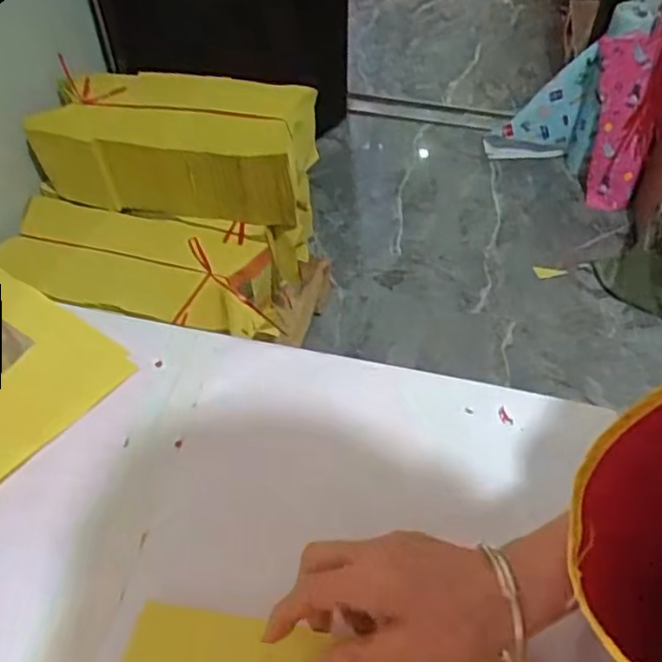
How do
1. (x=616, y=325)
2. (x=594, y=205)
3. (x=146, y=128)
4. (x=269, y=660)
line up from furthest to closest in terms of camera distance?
(x=594, y=205) > (x=616, y=325) > (x=146, y=128) > (x=269, y=660)

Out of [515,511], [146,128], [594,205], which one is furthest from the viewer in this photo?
[594,205]

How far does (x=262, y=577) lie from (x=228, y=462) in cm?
8.2

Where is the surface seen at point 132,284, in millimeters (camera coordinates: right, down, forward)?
(-359, -84, 1213)

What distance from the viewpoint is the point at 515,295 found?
1766mm

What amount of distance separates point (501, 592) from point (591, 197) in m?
1.922

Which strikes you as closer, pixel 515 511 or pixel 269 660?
pixel 269 660

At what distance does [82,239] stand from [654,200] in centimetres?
161.6

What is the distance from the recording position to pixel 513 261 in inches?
73.84

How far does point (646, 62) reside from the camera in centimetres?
176.8

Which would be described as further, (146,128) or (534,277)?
(534,277)

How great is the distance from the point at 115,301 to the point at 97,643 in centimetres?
88.3

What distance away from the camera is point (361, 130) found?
89.13 inches

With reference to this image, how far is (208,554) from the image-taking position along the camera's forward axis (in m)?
0.426

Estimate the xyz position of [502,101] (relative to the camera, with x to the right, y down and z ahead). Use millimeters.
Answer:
(619, -829, 2421)

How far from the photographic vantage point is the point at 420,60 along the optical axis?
259.7cm

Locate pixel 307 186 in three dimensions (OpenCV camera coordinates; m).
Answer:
(-0.049, -0.297, 1.378)

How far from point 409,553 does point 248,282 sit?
89.4 centimetres

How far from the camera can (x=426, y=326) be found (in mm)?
1662

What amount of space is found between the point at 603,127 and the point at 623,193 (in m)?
0.208

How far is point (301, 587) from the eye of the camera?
0.343m

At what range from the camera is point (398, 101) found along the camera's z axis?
2.386m

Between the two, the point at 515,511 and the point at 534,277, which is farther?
the point at 534,277
